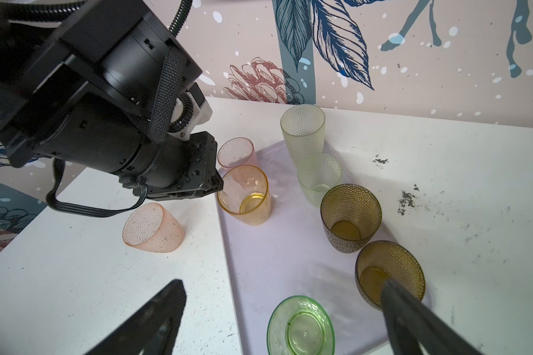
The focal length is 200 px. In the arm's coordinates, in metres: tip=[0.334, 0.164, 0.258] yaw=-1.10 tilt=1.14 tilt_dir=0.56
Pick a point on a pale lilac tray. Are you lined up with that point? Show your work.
Pale lilac tray: pixel (285, 261)
Where the gripper would land if lowered vertically: (314, 322)
Gap right in the picture ≈ -0.040 m
Gap up in the picture ≈ 0.080 m
Picture right, in the arm's axes = (cos(yaw), sin(yaw)) = (cos(-1.10), sin(-1.10)) = (0.454, -0.891)
Picture up, in the arm's axes = (-sin(yaw), cos(yaw)) = (0.891, 0.454)
Move = gap right × picture right + gap up × picture up = -0.040 × (0.454, -0.891) + 0.080 × (0.891, 0.454) = (0.053, 0.072) m
New position = tip + move = (0.334, 0.164) + (0.053, 0.072) = (0.387, 0.236) m
Length of the move = √(0.053² + 0.072²) = 0.089 m
Lined up (within 0.02 m)? 0.089 ≥ 0.02, so no
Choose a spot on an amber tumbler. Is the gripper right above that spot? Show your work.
Amber tumbler: pixel (350, 207)
Where the gripper would land if lowered vertically: (314, 322)
Gap right in the picture ≈ 0.076 m
Gap up in the picture ≈ 0.138 m
Picture right, in the arm's axes = (cos(yaw), sin(yaw)) = (cos(-1.10), sin(-1.10)) = (0.454, -0.891)
Picture up, in the arm's axes = (-sin(yaw), cos(yaw)) = (0.891, 0.454)
Move = gap right × picture right + gap up × picture up = 0.076 × (0.454, -0.891) + 0.138 × (0.891, 0.454) = (0.157, -0.005) m
New position = tip + move = (0.334, 0.164) + (0.157, -0.005) = (0.491, 0.159) m
Length of the move = √(0.157² + (-0.005)²) = 0.157 m
Lined up (within 0.02 m)? 0.157 ≥ 0.02, so no
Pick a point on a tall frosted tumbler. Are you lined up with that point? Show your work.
Tall frosted tumbler: pixel (303, 121)
Where the gripper would land if lowered vertically: (314, 322)
Gap right in the picture ≈ 0.016 m (as if seen from straight overhead; perspective puts the point's pixel left of the landing spot)
Gap up in the picture ≈ 0.297 m
Picture right, in the arm's axes = (cos(yaw), sin(yaw)) = (cos(-1.10), sin(-1.10)) = (0.454, -0.891)
Picture up, in the arm's axes = (-sin(yaw), cos(yaw)) = (0.891, 0.454)
Move = gap right × picture right + gap up × picture up = 0.016 × (0.454, -0.891) + 0.297 × (0.891, 0.454) = (0.272, 0.121) m
New position = tip + move = (0.334, 0.164) + (0.272, 0.121) = (0.606, 0.285) m
Length of the move = √(0.272² + 0.121²) = 0.298 m
Lined up (within 0.02 m)? 0.298 ≥ 0.02, so no
